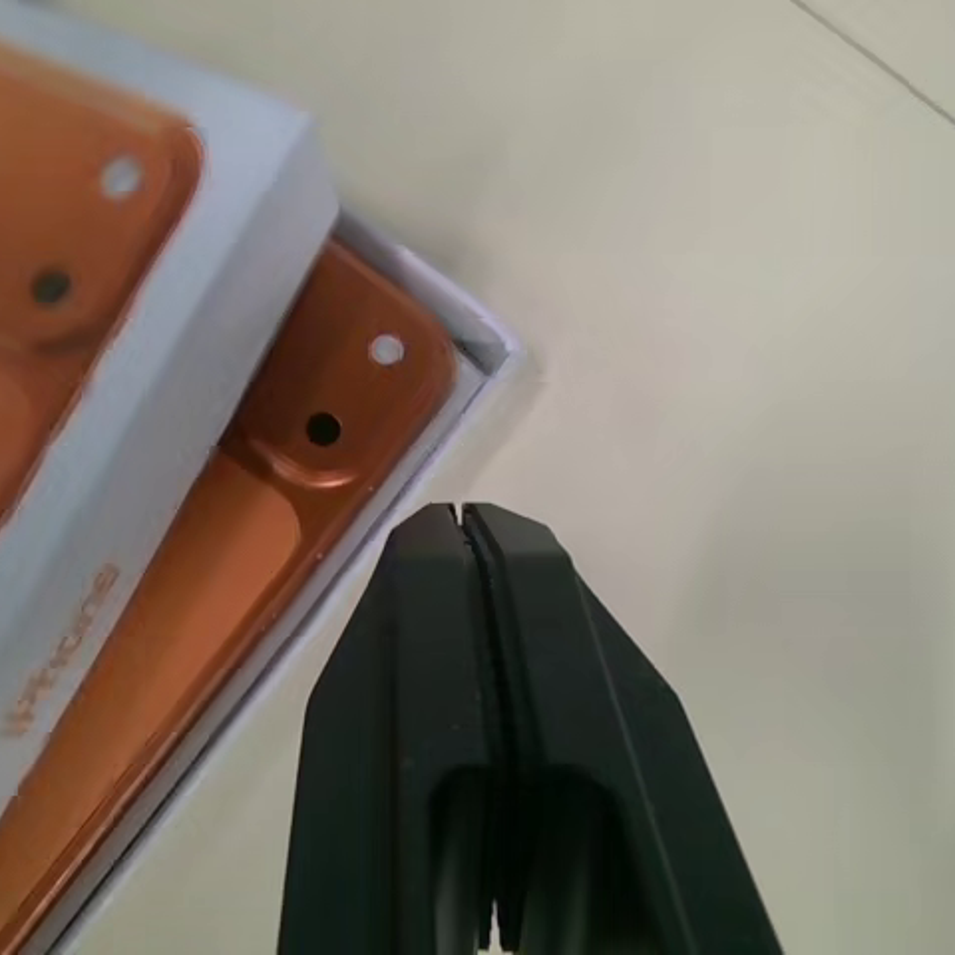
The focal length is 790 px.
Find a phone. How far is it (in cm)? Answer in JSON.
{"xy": [357, 377], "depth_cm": 15.6}
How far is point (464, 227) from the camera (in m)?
0.19
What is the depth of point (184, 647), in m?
0.15
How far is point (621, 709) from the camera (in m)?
0.06
